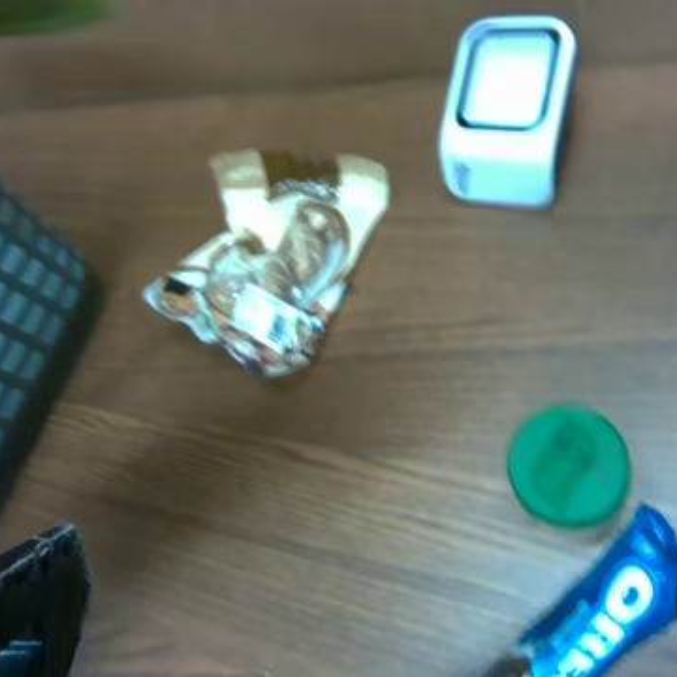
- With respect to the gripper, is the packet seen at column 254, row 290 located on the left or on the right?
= left
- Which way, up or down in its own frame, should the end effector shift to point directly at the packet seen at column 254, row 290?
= Down.
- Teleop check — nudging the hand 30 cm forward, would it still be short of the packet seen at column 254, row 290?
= Yep.
